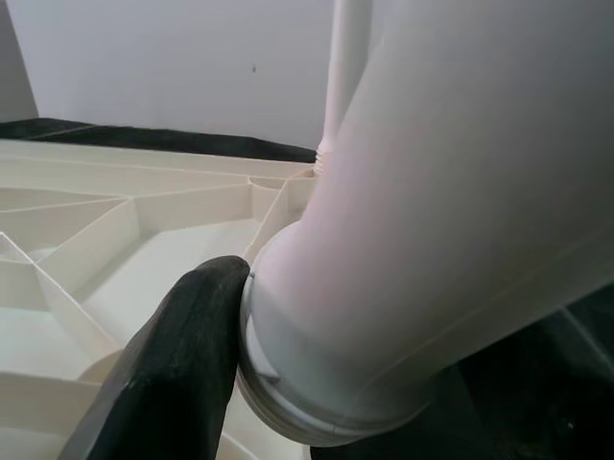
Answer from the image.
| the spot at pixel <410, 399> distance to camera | 0.067 meters |
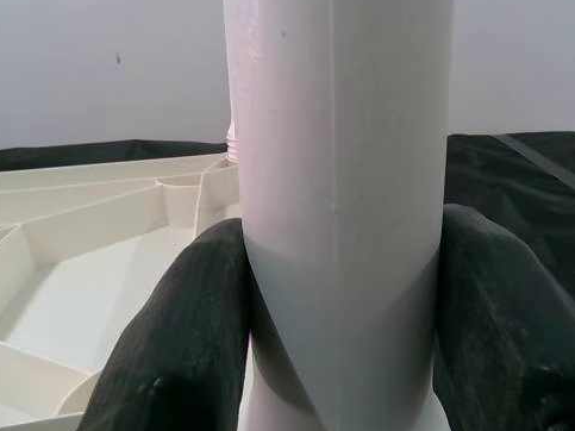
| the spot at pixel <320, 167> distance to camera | 0.069 meters |
